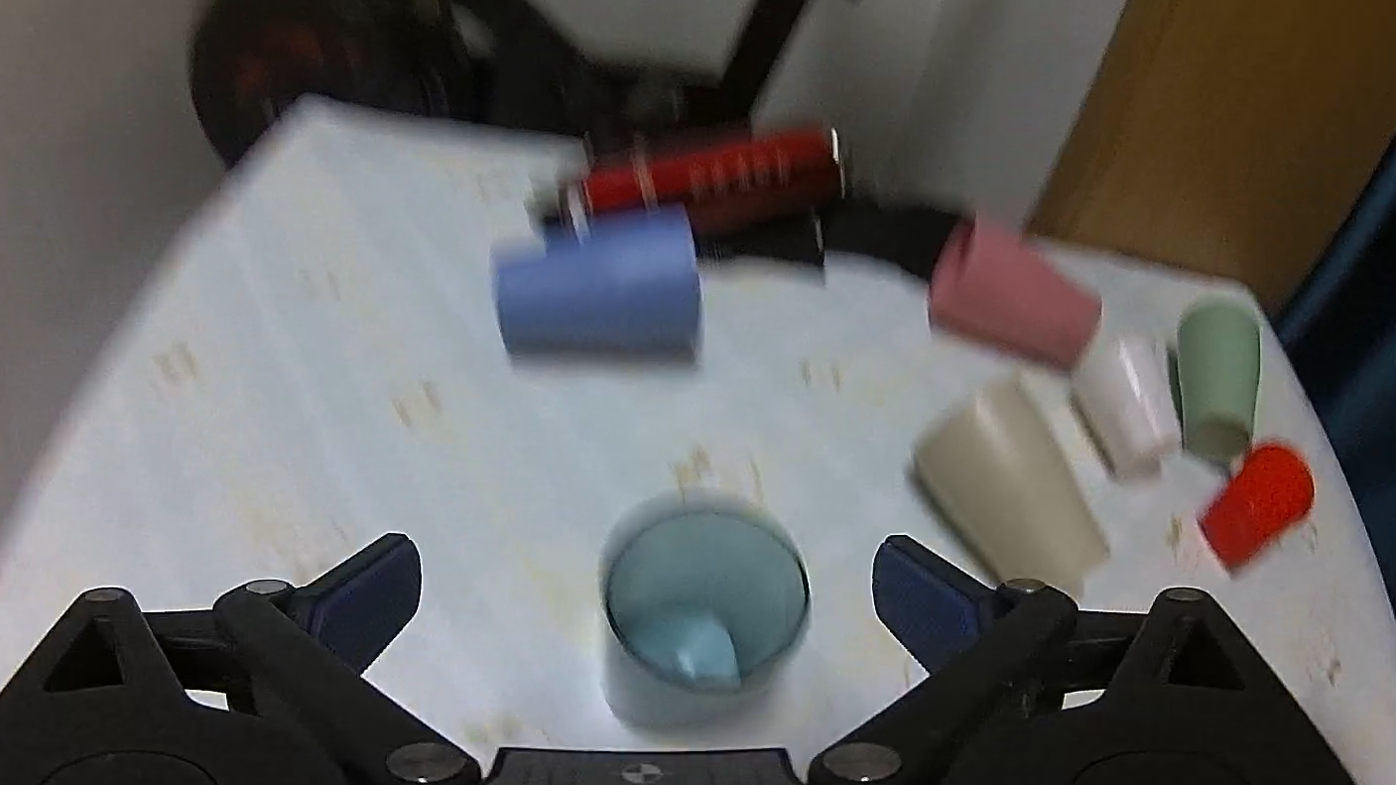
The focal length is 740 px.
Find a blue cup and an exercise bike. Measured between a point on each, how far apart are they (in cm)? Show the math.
Blue cup: at (621, 286), depth ~ 36.6 cm
Exercise bike: at (373, 4), depth ~ 77.3 cm
Gap across the image ~ 51.2 cm
Depth gap = 77.3 - 36.6 = 40.7 cm
Total distance = sqrt(gap across the image**2 + depth gap**2) = sqrt(51.2**2 + 40.7**2) = 65.4 cm
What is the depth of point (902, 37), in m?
1.03
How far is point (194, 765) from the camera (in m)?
0.05
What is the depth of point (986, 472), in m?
0.32
